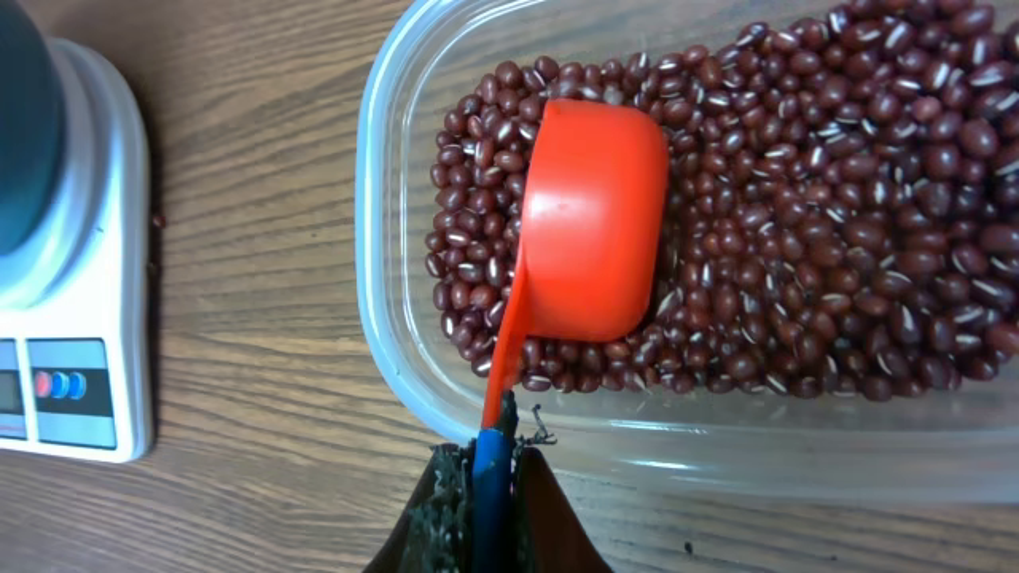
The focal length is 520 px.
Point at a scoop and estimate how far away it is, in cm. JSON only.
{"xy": [599, 159], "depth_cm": 11.3}
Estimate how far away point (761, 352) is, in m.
0.126
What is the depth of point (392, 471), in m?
0.207
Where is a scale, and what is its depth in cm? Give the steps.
Position in the image: (75, 395)
Opposite edges: (76, 45), (76, 457)
Size in pixels = 457 - 45 = 412 px
True size ≈ 20.8 cm
Depth = focal length · true size / size in pixels = 520 · 20.8 / 412 = 26.3 cm
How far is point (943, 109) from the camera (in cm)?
11.3
